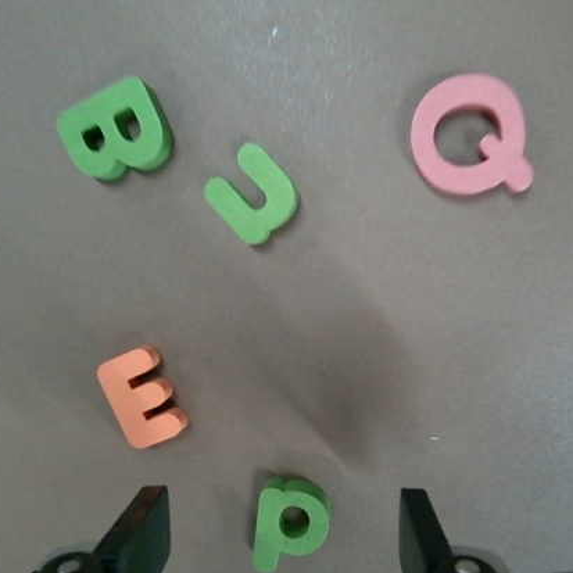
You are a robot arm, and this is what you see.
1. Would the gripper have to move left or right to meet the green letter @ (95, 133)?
left
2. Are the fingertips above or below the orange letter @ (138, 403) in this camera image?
below
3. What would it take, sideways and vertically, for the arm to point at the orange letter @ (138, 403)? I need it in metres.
0.049 metres to the left, 0.035 metres up
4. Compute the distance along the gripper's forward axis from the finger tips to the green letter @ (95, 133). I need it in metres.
0.015 metres
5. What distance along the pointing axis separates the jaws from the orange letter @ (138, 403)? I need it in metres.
0.017 metres
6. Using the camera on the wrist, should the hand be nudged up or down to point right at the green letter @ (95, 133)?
up
